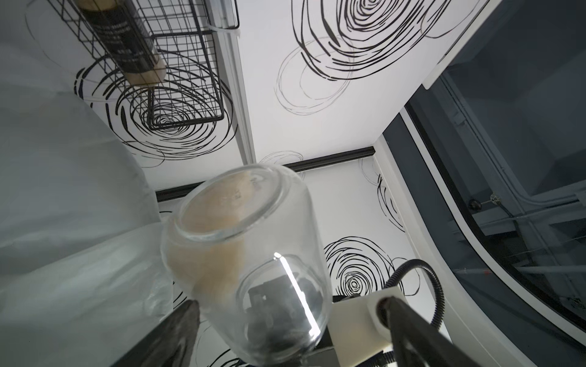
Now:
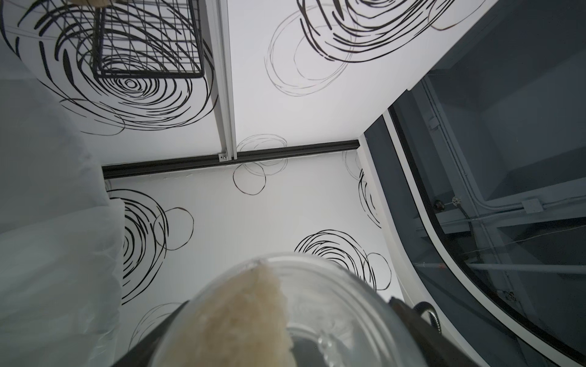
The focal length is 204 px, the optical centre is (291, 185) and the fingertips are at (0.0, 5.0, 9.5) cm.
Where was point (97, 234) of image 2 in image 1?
[154, 243]
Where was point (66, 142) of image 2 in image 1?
[133, 177]
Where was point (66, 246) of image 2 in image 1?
[135, 252]
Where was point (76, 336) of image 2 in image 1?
[144, 318]
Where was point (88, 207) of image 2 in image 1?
[147, 224]
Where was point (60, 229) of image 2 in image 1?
[132, 239]
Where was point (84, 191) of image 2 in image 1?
[144, 211]
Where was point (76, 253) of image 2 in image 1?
[143, 256]
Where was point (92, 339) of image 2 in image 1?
[154, 320]
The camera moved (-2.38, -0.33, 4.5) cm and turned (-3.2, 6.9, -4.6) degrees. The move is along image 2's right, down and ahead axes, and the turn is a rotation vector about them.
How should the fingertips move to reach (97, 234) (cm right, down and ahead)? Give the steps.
Same point in image 1: (154, 243)
Lens distortion: small, but non-square pixels can throw off triangulation
Estimated depth ≈ 17.5 cm
Right of the camera ≈ -16.7 cm
Down from the camera ≈ 3.9 cm
From the fingertips = (right, down, depth) − fingertips = (-16.7, 3.9, 17.5) − (0.0, 5.0, 9.5) = (-16.7, -1.1, 8.0) cm
If I closed now, would that point be between the fingertips? no
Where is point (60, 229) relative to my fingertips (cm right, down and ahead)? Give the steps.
Same point in image 1: (132, 239)
Lens distortion: small, but non-square pixels can throw off triangulation
Estimated depth ≈ 16.2 cm
Right of the camera ≈ -18.4 cm
Down from the camera ≈ 3.2 cm
From the fingertips = (right, down, depth) − fingertips = (-18.4, 3.2, 16.2) − (0.0, 5.0, 9.5) = (-18.4, -1.8, 6.7) cm
If I closed now, would that point be between the fingertips? no
